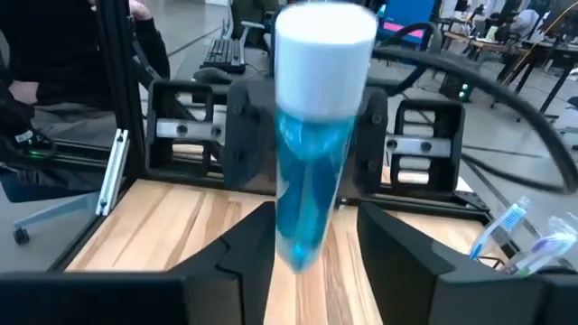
point (148, 182) or point (229, 138) nearer camera - point (229, 138)
point (242, 196) or point (430, 304) nearer camera - point (430, 304)
point (189, 91) or point (356, 41) nearer camera - point (356, 41)
